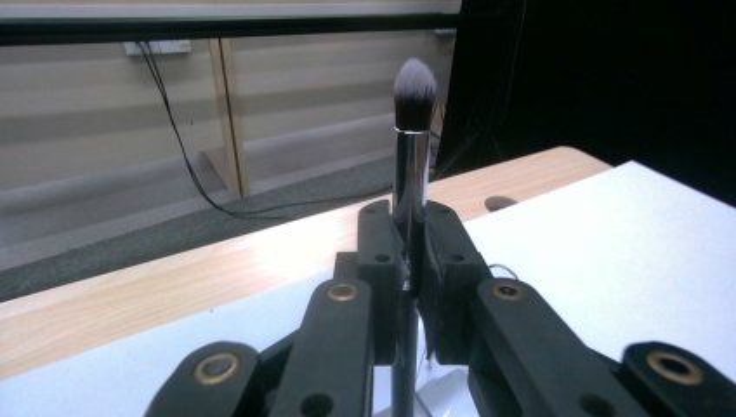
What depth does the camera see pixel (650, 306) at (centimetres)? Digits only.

32.7

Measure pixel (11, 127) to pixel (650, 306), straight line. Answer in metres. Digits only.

1.397

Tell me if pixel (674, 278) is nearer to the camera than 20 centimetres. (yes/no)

No.

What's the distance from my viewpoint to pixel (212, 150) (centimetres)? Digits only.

137.4

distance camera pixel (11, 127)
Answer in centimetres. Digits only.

99.1

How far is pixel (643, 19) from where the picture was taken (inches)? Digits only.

36.9

